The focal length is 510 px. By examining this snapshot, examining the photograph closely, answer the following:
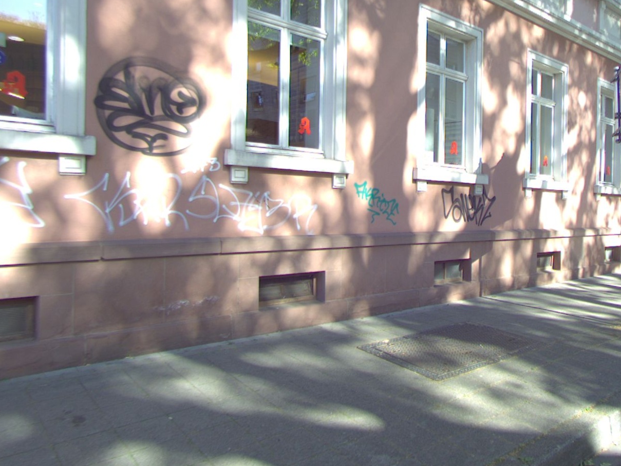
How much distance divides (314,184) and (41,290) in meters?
2.55

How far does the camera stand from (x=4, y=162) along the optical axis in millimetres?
3739

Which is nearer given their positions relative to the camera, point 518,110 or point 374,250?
point 374,250

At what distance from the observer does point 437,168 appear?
20.5 ft

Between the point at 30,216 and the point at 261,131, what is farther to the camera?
the point at 261,131

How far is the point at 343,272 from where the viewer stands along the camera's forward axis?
17.9 feet

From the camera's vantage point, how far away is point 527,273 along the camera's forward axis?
24.6 feet

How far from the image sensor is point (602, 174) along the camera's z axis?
9098 mm

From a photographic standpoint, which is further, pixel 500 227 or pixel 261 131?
pixel 261 131

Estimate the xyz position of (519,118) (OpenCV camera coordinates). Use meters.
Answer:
(3.20, -1.68, 7.43)

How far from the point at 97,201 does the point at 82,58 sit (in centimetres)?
105

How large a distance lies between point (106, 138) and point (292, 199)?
1.77 meters

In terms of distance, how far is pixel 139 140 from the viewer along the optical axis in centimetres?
426

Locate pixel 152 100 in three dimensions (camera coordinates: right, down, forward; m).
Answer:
(-1.26, -1.03, 4.24)

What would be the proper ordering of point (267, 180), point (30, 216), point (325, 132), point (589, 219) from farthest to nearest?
point (589, 219) → point (325, 132) → point (267, 180) → point (30, 216)

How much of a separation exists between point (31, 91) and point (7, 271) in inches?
49.8

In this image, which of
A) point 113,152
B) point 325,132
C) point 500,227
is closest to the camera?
point 113,152

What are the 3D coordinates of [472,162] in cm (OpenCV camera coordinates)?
(228, -96, 694)

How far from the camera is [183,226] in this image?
4.51 meters

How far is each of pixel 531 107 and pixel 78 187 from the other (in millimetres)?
7640

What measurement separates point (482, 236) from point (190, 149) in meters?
4.15

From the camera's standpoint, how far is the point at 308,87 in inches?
230

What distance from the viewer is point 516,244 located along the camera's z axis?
7.38 meters
